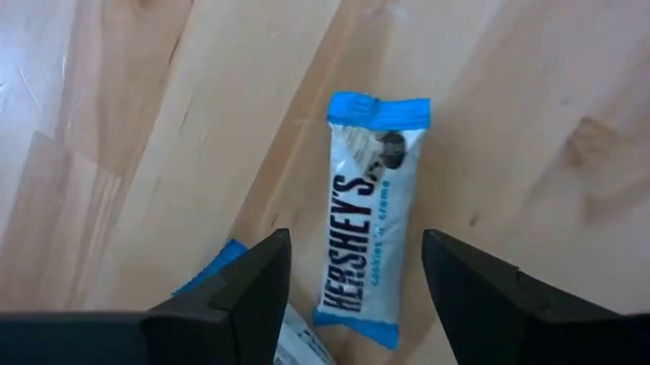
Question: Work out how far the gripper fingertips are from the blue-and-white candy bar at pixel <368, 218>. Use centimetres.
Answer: The gap is 1 cm.

